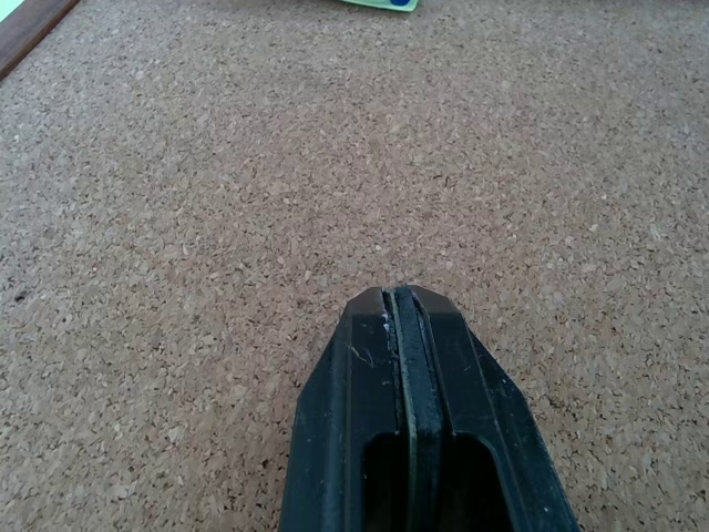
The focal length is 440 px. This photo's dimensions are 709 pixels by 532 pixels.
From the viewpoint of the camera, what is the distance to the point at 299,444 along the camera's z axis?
6.0 centimetres

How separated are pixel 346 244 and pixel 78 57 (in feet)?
0.436

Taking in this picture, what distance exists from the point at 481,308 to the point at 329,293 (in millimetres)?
38

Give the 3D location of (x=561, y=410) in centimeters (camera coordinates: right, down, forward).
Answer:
(4.6, 3.2, 9.7)

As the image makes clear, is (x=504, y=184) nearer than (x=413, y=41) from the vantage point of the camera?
Yes

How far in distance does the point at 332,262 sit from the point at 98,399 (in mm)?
64

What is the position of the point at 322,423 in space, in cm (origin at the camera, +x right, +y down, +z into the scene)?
(-0.4, 2.2, 6.1)

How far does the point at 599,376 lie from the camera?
101 millimetres

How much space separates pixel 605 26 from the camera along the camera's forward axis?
16.6 centimetres

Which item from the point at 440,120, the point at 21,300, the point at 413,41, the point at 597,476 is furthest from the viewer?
the point at 413,41

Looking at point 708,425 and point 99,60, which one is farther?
point 99,60

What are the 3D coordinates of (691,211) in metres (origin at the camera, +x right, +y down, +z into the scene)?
(0.097, -0.016, 0.124)

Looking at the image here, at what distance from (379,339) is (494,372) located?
0.062ft

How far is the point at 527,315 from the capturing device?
10.9 cm

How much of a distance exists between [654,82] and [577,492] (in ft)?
0.458

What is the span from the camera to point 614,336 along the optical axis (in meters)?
0.106

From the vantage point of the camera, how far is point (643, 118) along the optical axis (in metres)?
0.142

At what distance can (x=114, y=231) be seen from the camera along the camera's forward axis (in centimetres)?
12.2

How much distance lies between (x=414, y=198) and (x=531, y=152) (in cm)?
4.1

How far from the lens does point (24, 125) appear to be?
0.144 meters

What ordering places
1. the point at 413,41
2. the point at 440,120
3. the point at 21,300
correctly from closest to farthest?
the point at 21,300
the point at 440,120
the point at 413,41

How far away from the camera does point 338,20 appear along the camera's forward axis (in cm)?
17.0

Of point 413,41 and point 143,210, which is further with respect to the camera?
point 413,41
